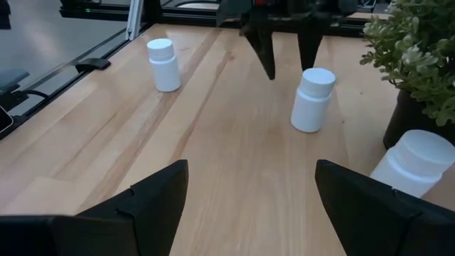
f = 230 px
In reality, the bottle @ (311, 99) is four centimetres wide.
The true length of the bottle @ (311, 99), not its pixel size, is eight centimetres.
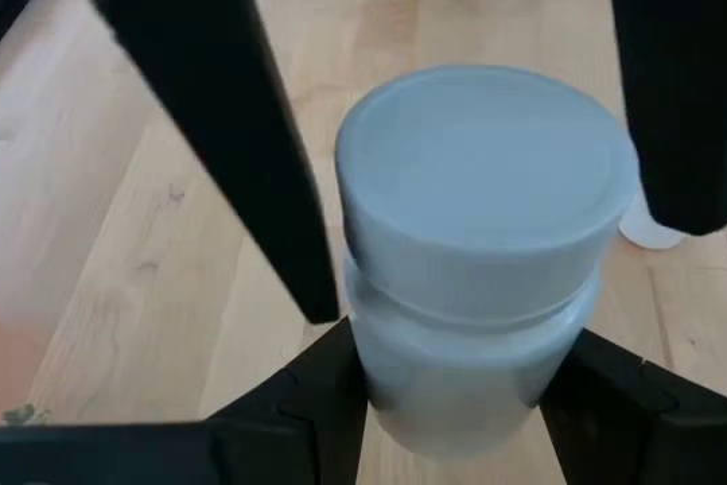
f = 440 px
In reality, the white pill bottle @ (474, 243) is three centimetres wide.
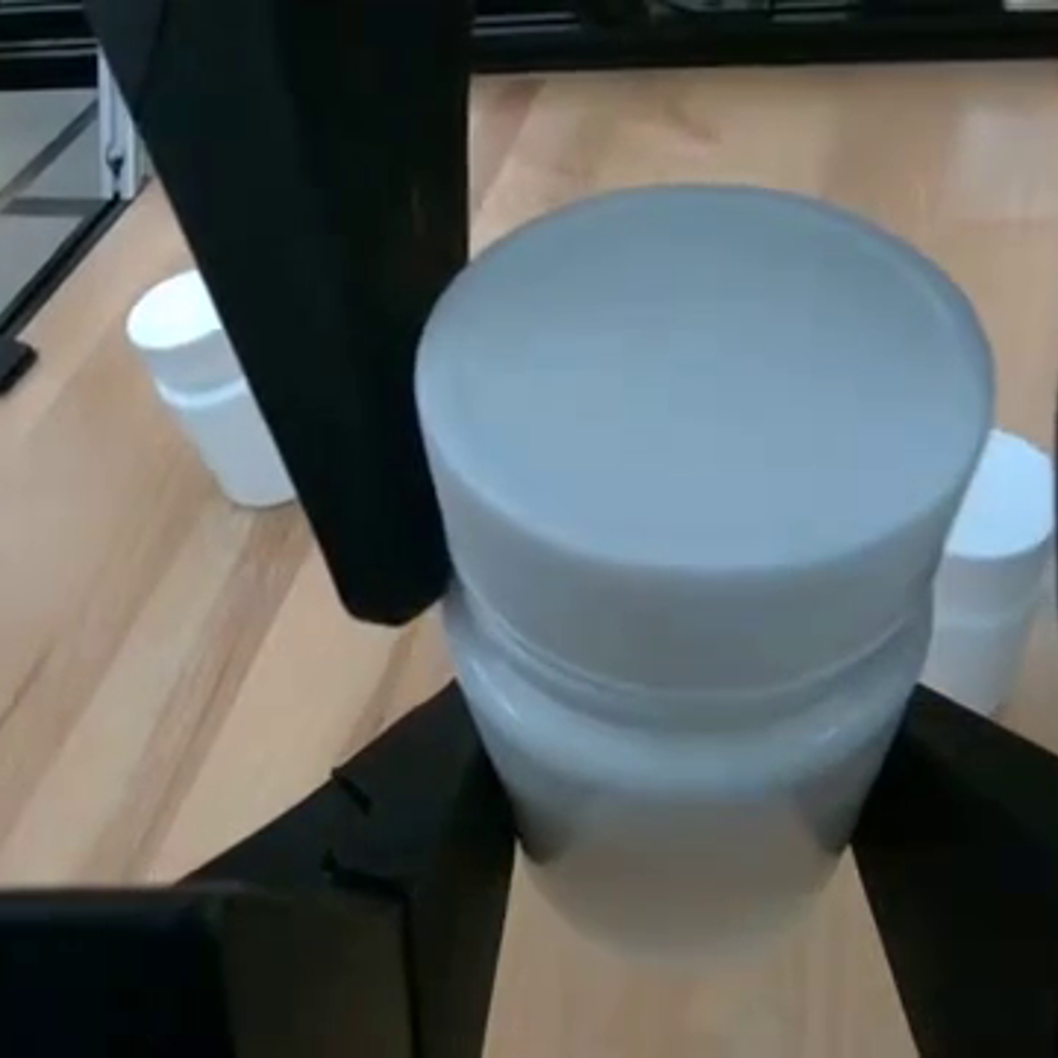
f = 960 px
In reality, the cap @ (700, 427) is three centimetres wide.
